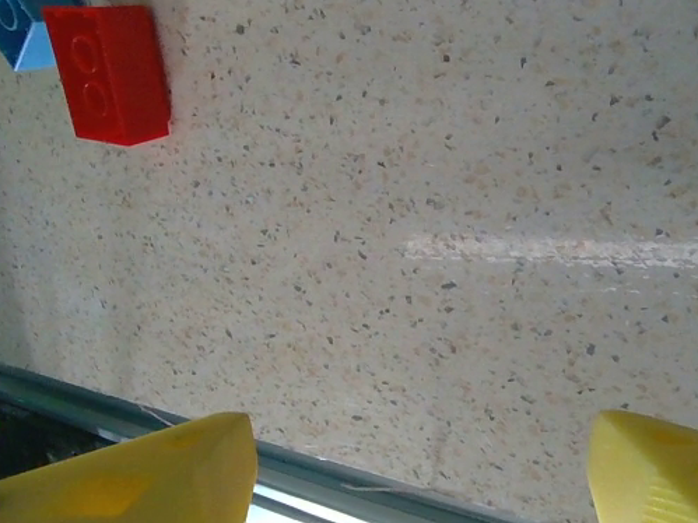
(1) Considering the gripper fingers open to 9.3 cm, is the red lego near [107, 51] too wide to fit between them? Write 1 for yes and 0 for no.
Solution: 0
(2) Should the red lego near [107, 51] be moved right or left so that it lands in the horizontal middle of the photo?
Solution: right
